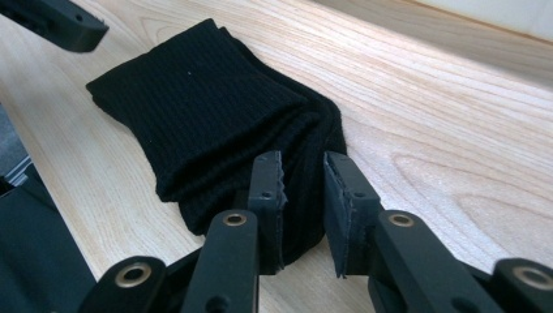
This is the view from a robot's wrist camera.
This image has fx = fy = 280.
1. Need to know the nearer one: the sock located at (x=208, y=123) or the point at (x=194, y=80).
A. the sock located at (x=208, y=123)
B. the point at (x=194, y=80)
A.
2. How far does the point at (x=210, y=136) lie from the point of view of this shot?
A. 2 inches
B. 5 inches
B.
3. how far is it the point at (x=322, y=243) to the sock located at (x=208, y=123)
A. 6 inches
B. 3 inches
C. 12 inches
D. 25 inches
B.
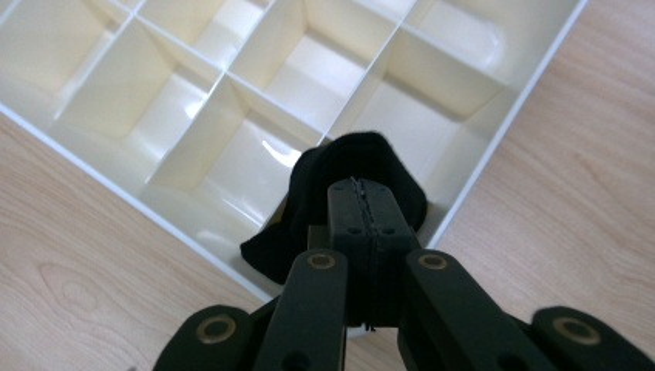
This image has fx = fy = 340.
4. Need to know the nearer one: the tray located at (x=93, y=166) or the point at (x=454, y=251).
A. the point at (x=454, y=251)
B. the tray located at (x=93, y=166)
B.
5. How far does the point at (x=512, y=198) lie from the point of view of this shot?
A. 5 inches
B. 8 inches
B.
6. how far is it the point at (x=414, y=266) to the tray located at (x=93, y=166)
A. 14 inches
B. 8 inches
C. 5 inches
C.
